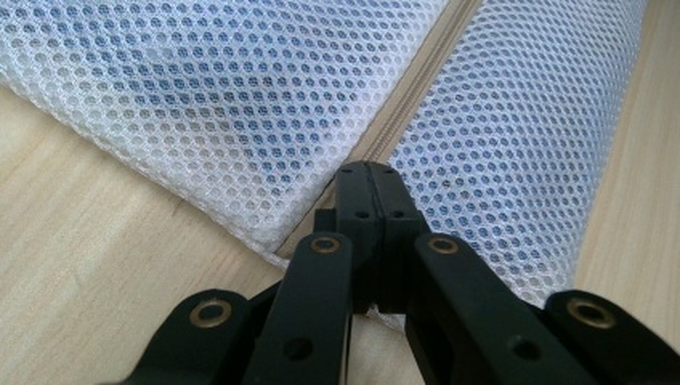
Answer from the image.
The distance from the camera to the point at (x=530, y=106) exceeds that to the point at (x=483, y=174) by 0.9 inches.
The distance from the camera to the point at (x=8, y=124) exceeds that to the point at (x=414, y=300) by 0.9 inches.
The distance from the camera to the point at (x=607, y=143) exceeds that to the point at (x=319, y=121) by 1.5 inches.
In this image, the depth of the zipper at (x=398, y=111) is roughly 4.6 inches.
